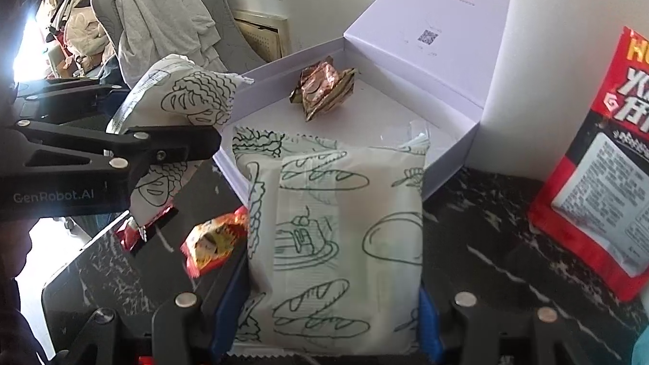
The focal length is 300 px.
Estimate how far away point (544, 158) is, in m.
0.229
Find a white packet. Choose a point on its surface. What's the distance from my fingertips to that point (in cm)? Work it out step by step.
Where the fingertips would meet: pixel (326, 244), depth ≈ 12.9 cm
White packet: pixel (336, 213), depth ≈ 9.5 cm
Ahead = object depth - fingertip depth = 9.5 - 12.9 = -3.4 cm
Right of the fingertips ≈ 0.3 cm
Down from the fingertips ≈ -2.0 cm
Straight-line distance = √(ahead² + right² + down²) = √((-3.4)² + 0.3² + (-2.0)²) = 4.0 cm
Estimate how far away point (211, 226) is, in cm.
22.3
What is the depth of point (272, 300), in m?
0.085
